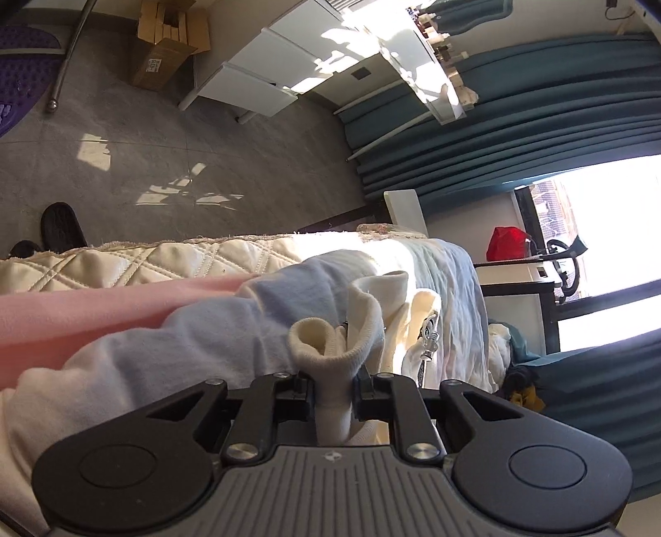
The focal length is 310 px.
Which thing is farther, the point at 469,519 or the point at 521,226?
the point at 521,226

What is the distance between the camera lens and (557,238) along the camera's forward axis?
1.593 m

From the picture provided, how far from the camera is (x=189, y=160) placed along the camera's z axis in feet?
3.583

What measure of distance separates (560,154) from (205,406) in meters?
1.991

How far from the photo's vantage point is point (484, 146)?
1.492 meters

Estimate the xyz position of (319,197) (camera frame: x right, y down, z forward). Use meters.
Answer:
(-0.098, -0.564, 1.874)

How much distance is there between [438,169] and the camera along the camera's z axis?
5.307ft

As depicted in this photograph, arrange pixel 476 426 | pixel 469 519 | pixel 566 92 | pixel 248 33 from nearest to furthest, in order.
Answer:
pixel 469 519
pixel 476 426
pixel 248 33
pixel 566 92

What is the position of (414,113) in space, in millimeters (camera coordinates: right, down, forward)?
(479, -1038, 1591)

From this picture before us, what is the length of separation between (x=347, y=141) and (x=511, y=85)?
1.133m

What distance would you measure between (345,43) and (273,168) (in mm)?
908

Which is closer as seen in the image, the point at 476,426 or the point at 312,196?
the point at 476,426

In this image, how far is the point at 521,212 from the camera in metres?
1.653

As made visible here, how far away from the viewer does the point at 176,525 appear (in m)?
0.037

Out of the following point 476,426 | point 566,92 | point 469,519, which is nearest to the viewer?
point 469,519

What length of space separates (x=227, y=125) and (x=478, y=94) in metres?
1.449

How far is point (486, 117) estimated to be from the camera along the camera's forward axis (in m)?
1.463

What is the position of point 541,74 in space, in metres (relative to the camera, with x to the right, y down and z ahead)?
(1.292, -1.331, 1.239)

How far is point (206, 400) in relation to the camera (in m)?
0.078

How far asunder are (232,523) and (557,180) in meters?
2.203

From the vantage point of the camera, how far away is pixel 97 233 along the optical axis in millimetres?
689

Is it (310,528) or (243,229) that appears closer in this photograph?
(310,528)

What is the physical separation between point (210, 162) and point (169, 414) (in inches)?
53.62
